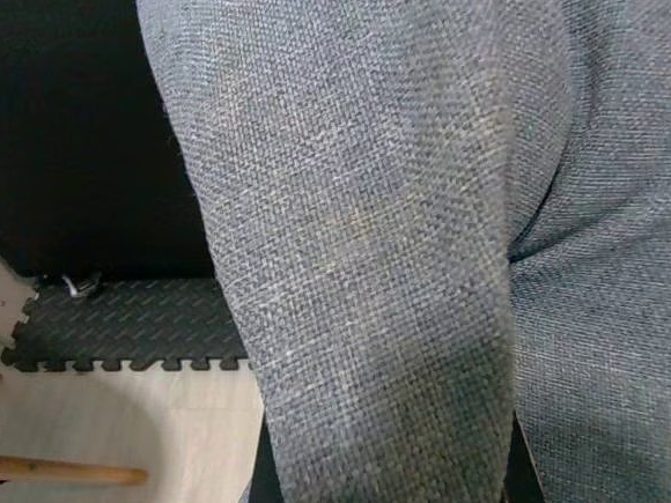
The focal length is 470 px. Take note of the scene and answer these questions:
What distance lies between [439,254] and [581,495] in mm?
57

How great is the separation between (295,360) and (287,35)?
0.155ft

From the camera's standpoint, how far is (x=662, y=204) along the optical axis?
8.6 centimetres

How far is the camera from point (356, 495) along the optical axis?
0.195 ft

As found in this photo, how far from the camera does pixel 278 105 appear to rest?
69 mm

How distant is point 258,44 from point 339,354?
47 millimetres

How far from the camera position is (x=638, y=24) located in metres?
0.08

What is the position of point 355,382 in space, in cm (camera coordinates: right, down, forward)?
(0.3, 1.7, 6.1)

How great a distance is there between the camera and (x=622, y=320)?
0.09m

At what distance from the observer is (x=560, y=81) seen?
0.07m

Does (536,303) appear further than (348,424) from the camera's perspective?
Yes

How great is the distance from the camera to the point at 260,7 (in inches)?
2.79

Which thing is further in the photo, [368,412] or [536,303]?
[536,303]

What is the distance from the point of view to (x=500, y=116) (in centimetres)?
6.2

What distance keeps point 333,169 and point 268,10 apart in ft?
0.09

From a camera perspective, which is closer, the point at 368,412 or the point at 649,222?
the point at 368,412

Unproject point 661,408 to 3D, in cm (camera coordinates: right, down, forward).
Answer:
(5.6, 2.7, 8.1)

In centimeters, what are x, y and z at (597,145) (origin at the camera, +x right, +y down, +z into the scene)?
(4.6, -1.9, 8.1)

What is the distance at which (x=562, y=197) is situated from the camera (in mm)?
84

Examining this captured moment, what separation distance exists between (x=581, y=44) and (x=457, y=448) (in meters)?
0.07

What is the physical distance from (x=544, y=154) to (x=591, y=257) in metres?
0.03
